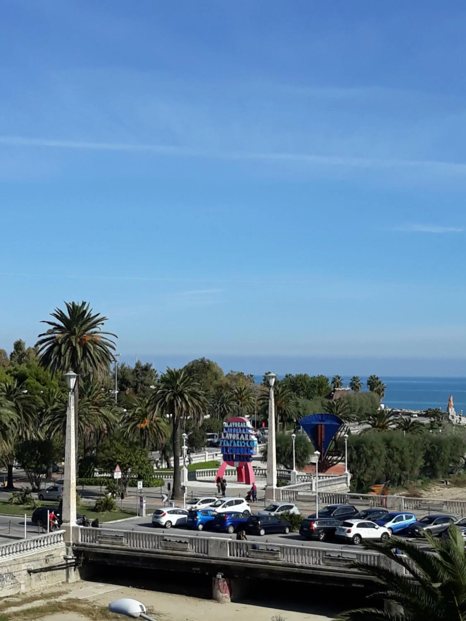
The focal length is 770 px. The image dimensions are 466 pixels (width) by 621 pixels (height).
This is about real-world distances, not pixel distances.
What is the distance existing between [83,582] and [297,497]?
65.1ft

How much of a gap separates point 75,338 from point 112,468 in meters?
11.5

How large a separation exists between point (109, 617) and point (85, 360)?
2894 centimetres

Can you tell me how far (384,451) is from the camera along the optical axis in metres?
75.2

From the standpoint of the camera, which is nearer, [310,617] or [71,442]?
[310,617]

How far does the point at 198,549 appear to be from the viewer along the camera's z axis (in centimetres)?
3566

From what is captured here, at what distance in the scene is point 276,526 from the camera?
4103cm

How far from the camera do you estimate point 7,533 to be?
136 ft

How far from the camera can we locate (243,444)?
5822 cm

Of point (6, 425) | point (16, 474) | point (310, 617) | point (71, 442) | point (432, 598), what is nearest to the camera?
point (432, 598)

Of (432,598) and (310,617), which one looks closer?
(432,598)

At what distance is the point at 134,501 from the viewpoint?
56781mm

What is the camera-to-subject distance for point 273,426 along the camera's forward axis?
52.8 metres

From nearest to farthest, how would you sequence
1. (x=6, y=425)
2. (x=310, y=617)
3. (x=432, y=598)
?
(x=432, y=598), (x=310, y=617), (x=6, y=425)

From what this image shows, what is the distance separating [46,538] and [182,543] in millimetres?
6843

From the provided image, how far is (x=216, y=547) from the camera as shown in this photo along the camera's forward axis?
115 feet

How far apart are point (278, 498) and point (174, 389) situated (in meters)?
12.3

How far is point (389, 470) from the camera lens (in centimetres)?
7594

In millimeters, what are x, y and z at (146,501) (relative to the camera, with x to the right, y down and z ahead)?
(-6355, 13977, 56594)

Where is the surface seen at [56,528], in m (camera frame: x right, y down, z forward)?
(-9.16, 11.34, 40.03)

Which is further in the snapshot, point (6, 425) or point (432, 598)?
point (6, 425)

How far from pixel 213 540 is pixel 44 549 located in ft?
27.3

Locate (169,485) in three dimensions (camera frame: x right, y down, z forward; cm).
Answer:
(-486, 1347, 5931)
